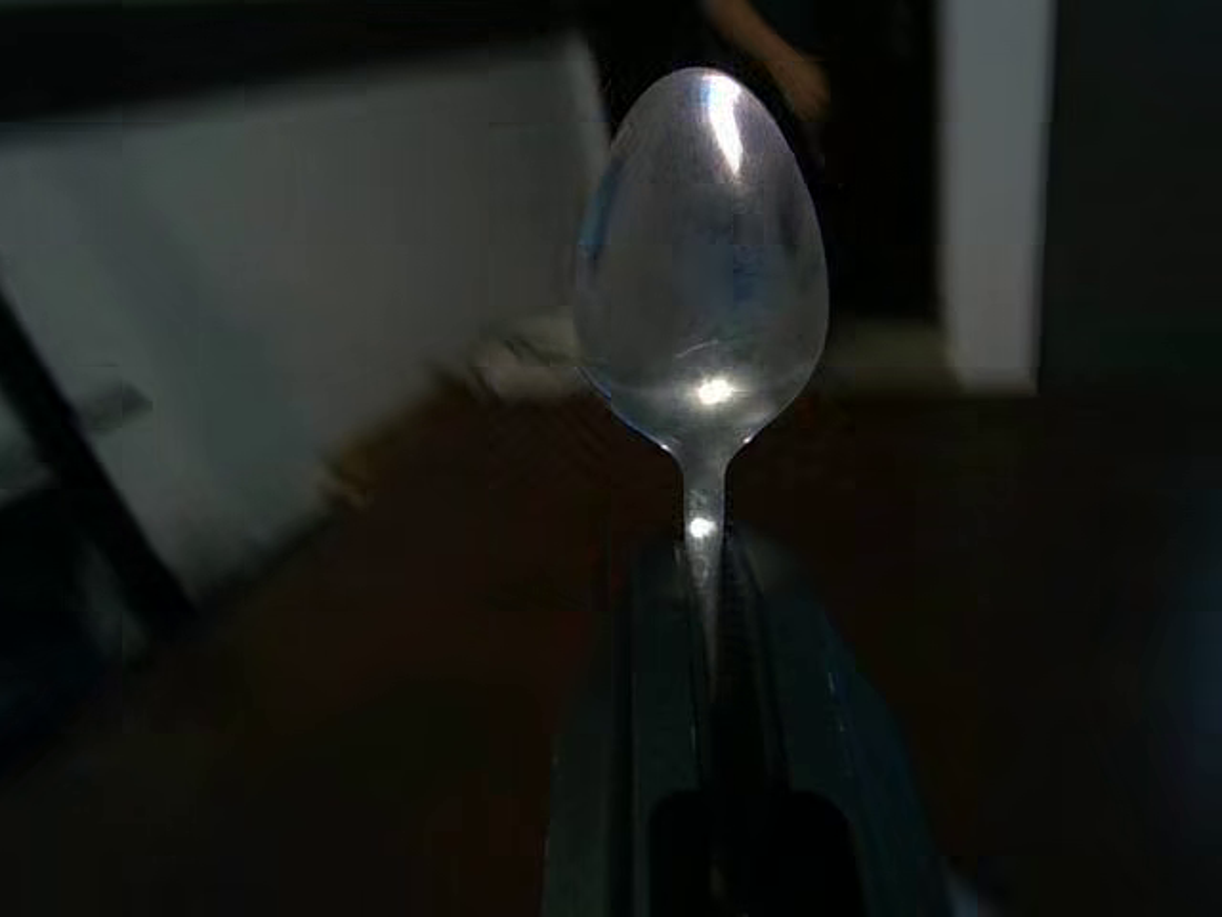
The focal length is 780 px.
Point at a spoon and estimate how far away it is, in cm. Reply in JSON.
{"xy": [701, 268], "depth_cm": 11.7}
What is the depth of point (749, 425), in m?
0.123
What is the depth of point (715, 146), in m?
0.119
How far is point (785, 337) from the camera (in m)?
0.121
